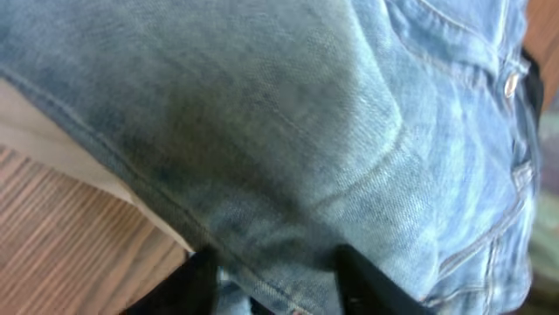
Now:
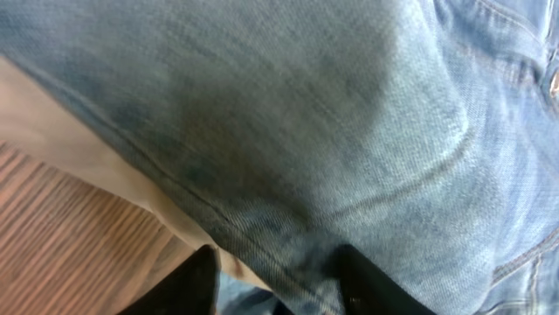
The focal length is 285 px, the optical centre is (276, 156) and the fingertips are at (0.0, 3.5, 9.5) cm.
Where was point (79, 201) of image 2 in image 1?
[64, 195]
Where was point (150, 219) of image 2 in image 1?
[132, 211]
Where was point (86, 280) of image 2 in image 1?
[72, 269]
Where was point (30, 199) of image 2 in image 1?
[16, 194]
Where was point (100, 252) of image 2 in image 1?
[85, 242]
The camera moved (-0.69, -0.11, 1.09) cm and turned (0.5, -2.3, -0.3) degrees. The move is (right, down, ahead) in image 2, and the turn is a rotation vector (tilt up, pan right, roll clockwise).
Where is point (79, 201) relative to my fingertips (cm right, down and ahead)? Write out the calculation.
Match in image 1: (64, 195)
Lens distortion: small
Without the rotation = (64, 195) rotated by (-0.5, 2.3, 0.3) degrees = (81, 195)
Disparity in y = 195 - 201 = -6 px, too small to triangulate
Depth ~ 12.4 cm
Right of the camera = (x - centre x) * depth / focal length = (79 - 276) * 12.4 / 285 = -8.6 cm
Down from the camera = (y - centre y) * depth / focal length = (201 - 156) * 12.4 / 285 = 2.0 cm
Offset = (right, down, depth) - fingertips = (-8.6, 2.0, 12.4) - (0.0, 3.5, 9.5) = (-8.6, -1.5, 2.9) cm
Between the fingers? no
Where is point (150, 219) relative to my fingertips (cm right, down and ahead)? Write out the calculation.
Match in image 1: (132, 211)
Lens distortion: small
Without the rotation = (132, 211) rotated by (-0.5, 2.3, 0.3) degrees = (146, 212)
Disparity in y = 212 - 219 = -7 px, too small to triangulate
Depth ~ 13.6 cm
Right of the camera = (x - centre x) * depth / focal length = (150 - 276) * 13.6 / 285 = -6.0 cm
Down from the camera = (y - centre y) * depth / focal length = (219 - 156) * 13.6 / 285 = 3.0 cm
Offset = (right, down, depth) - fingertips = (-6.0, 3.0, 13.6) - (0.0, 3.5, 9.5) = (-6.0, -0.5, 4.1) cm
Between the fingers? no
